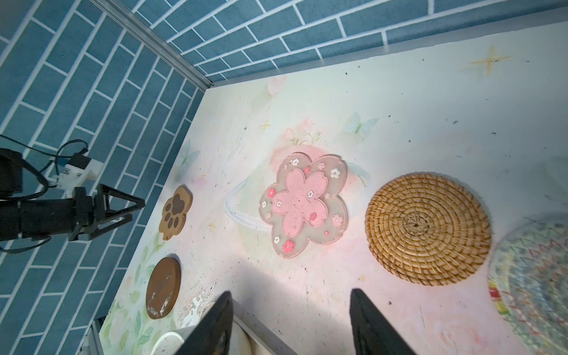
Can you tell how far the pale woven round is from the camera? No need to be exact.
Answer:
21 centimeters
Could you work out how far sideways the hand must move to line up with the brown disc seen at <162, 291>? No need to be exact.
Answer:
Left 26 centimeters
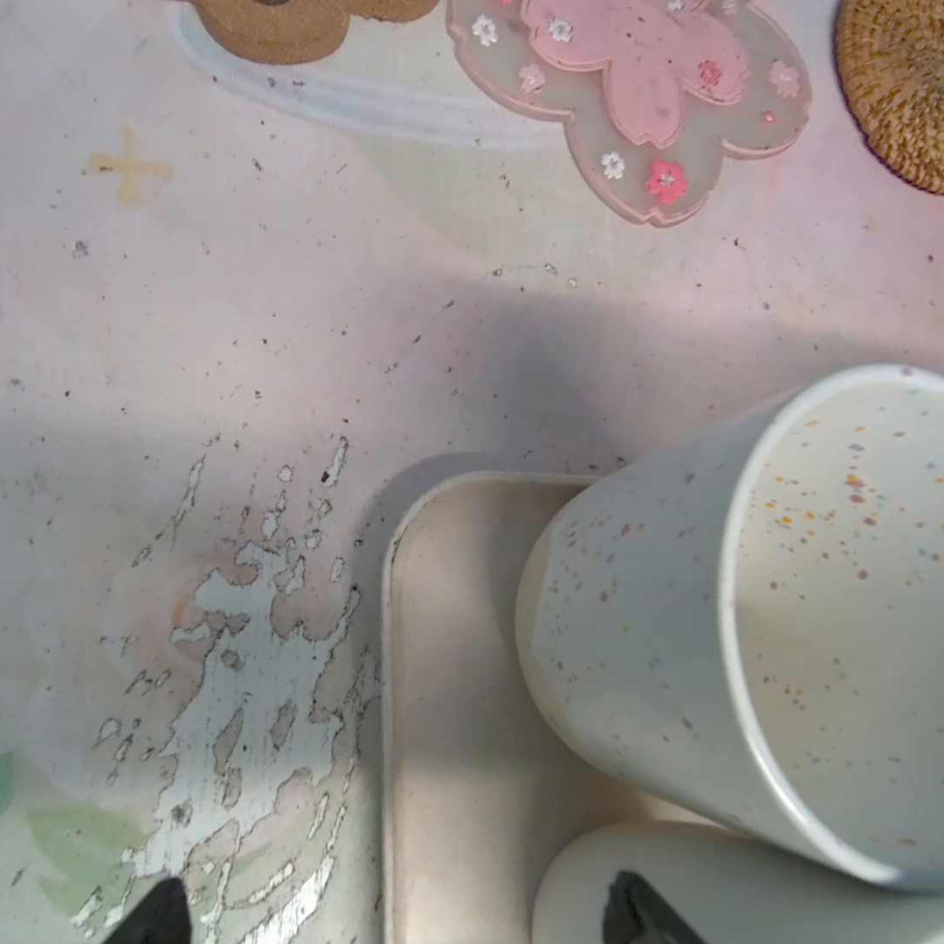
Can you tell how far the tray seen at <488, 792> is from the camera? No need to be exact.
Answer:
18 centimeters
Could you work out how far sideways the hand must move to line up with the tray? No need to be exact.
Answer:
Right 3 centimeters
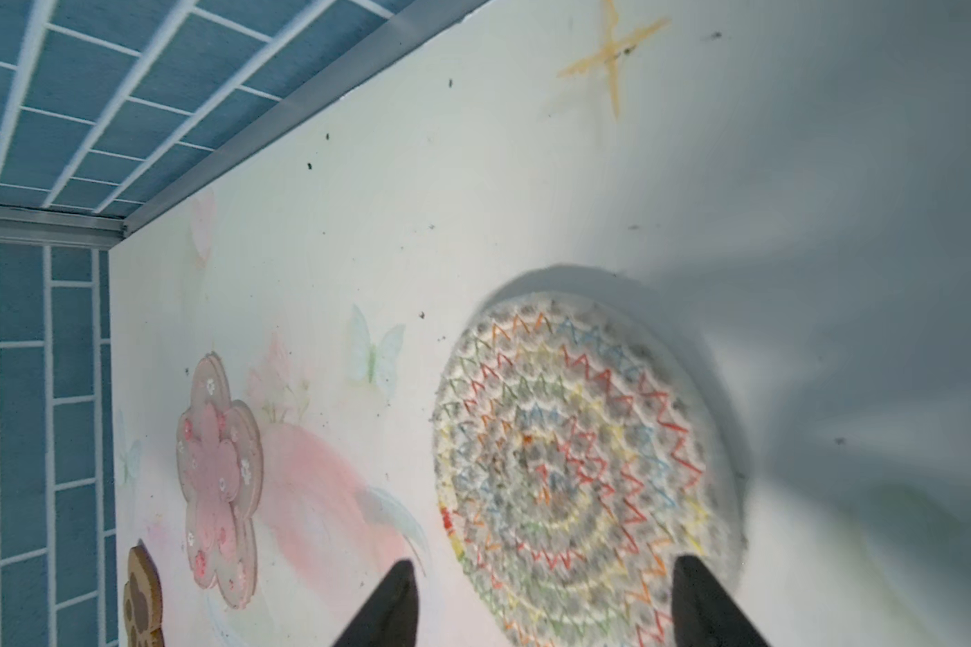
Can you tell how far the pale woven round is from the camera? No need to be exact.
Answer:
14 centimeters
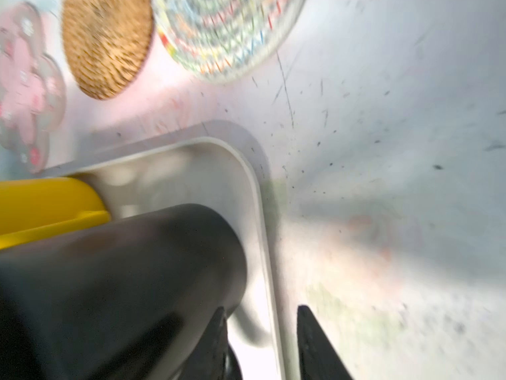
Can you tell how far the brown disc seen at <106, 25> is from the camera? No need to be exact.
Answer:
18 centimeters
